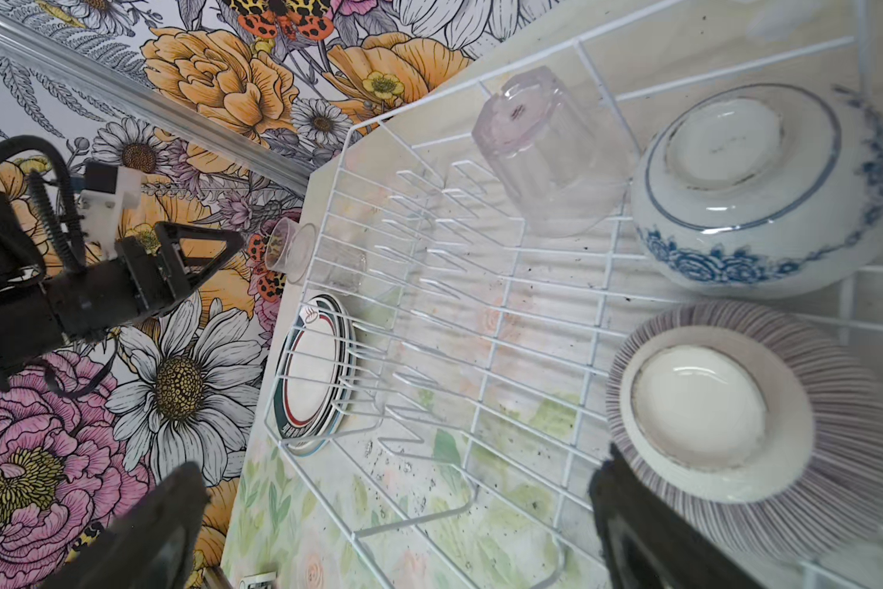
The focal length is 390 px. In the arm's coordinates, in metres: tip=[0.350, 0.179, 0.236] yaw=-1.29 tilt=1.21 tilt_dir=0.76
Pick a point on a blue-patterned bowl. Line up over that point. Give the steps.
Blue-patterned bowl: at (764, 191)
Going straight down, the gripper lands at: (703, 488)
Offset right in the image ≈ 0.082 m
Offset up in the image ≈ 0.110 m
Image right, in the arm's axes = (cos(yaw), sin(yaw)) = (cos(-1.29), sin(-1.29)) = (0.277, -0.961)
Image up, in the arm's axes = (-sin(yaw), cos(yaw)) = (0.961, 0.277)
Move = offset right × image right + offset up × image up = 0.082 × (0.277, -0.961) + 0.110 × (0.961, 0.277) = (0.128, -0.048) m
New position = tip + move = (0.350, 0.179) + (0.128, -0.048) = (0.478, 0.131) m
Distance to move = √(0.128² + (-0.048)²) = 0.137 m
Lined up before moving (within 0.02 m)? 0.137 ≥ 0.02, so no
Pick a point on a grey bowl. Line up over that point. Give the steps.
Grey bowl: at (747, 421)
Going straight down, the gripper lands at: (703, 488)
Offset right in the image ≈ 0.046 m
Offset up in the image ≈ 0.021 m
Image right, in the arm's axes = (cos(yaw), sin(yaw)) = (cos(-1.29), sin(-1.29)) = (0.277, -0.961)
Image up, in the arm's axes = (-sin(yaw), cos(yaw)) = (0.961, 0.277)
Move = offset right × image right + offset up × image up = 0.046 × (0.277, -0.961) + 0.021 × (0.961, 0.277) = (0.033, -0.038) m
New position = tip + move = (0.350, 0.179) + (0.033, -0.038) = (0.383, 0.141) m
Distance to move = √(0.033² + (-0.038)²) = 0.050 m
Lined up before moving (within 0.02 m)? 0.050 ≥ 0.02, so no
